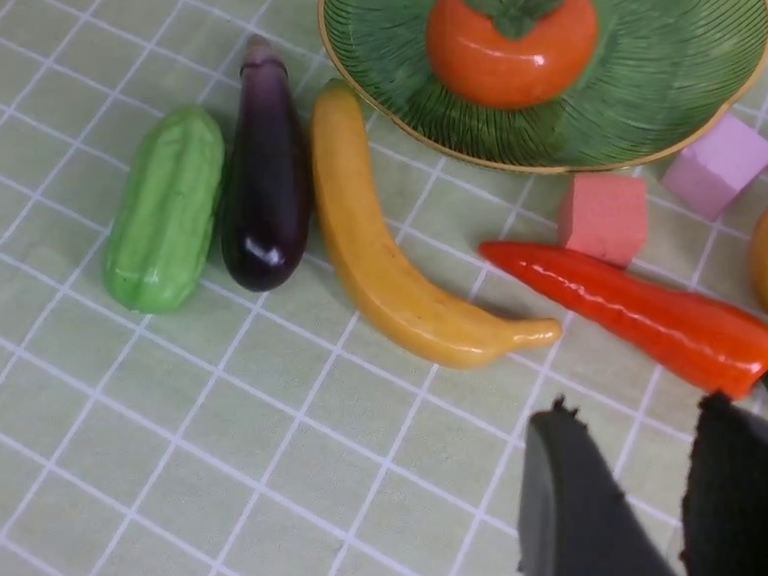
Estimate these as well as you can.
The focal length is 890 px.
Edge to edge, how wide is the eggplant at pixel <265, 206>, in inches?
About 1.7 in
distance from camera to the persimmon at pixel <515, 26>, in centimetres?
About 45.7 cm
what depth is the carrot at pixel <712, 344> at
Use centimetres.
About 41.4 cm
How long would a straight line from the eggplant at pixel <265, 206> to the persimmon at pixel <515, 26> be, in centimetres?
About 15.8 cm
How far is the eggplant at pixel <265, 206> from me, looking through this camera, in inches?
About 17.8 in
